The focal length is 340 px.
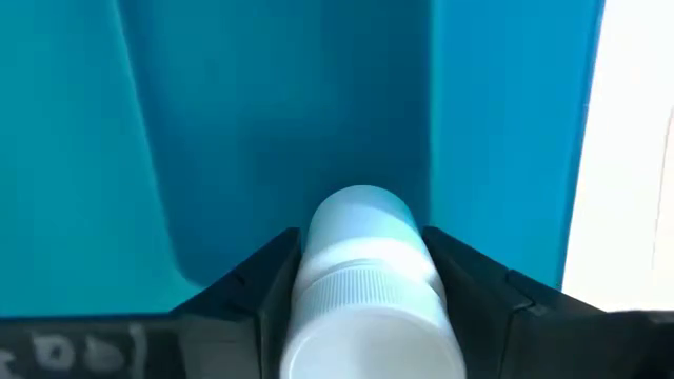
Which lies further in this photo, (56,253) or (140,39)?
(56,253)

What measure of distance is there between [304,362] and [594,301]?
159mm

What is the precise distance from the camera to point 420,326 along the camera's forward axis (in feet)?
0.202

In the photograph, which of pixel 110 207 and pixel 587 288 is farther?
pixel 587 288

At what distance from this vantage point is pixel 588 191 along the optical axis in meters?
0.141

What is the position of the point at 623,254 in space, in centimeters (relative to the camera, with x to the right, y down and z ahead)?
(12.9, 3.0, 15.1)

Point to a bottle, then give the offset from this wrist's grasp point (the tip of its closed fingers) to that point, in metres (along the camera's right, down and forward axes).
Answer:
(363, 284), offset (-0.005, 0.000, -0.043)

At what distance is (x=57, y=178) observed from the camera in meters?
0.130

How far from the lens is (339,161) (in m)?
0.133

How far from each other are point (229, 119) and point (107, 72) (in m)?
0.045

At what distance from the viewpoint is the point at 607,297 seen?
0.514 ft

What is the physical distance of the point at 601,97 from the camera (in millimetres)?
130

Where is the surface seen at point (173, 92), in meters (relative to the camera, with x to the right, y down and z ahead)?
(-0.059, -0.035, 0.123)

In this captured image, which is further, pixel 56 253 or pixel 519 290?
pixel 56 253

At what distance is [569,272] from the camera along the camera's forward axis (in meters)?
0.152

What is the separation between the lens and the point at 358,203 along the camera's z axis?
0.339 ft

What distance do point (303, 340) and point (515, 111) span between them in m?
0.116

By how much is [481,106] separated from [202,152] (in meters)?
0.107
